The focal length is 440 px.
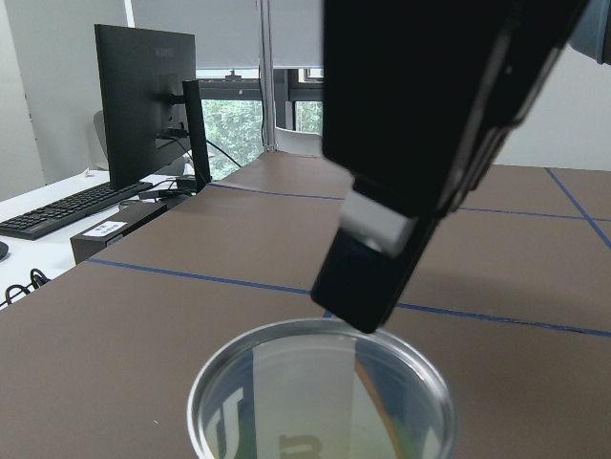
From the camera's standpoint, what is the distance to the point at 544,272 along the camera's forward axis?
0.645 meters

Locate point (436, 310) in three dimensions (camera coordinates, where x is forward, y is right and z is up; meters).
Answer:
(0.555, 0.164, -0.099)

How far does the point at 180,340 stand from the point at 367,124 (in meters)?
0.459

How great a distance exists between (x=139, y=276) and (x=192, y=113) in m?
0.584

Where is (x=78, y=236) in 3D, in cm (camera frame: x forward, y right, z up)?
(86.6, -44.4, -1.0)

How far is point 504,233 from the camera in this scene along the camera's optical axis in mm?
774

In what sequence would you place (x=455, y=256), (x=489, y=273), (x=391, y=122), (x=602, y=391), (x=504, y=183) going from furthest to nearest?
(x=504, y=183), (x=455, y=256), (x=489, y=273), (x=602, y=391), (x=391, y=122)

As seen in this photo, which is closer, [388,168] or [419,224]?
[388,168]

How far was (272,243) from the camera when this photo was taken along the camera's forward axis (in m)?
0.747

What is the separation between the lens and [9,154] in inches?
80.78

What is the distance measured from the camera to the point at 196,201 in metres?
0.952

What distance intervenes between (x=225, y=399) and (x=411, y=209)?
0.083 metres

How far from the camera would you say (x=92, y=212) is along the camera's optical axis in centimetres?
116.7

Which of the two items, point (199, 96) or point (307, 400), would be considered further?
point (199, 96)

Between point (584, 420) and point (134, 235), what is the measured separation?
0.696 m

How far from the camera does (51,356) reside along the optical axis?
47.8 centimetres

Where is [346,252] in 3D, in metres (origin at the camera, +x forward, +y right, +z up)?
(0.134, 0.012, -0.007)

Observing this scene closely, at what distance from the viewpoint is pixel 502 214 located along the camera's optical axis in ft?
2.829

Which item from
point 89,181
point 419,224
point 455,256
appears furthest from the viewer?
point 89,181

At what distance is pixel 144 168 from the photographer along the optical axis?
1005mm

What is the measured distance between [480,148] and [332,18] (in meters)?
0.063

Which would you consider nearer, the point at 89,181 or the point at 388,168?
the point at 388,168

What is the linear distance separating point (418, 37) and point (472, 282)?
58.9 centimetres
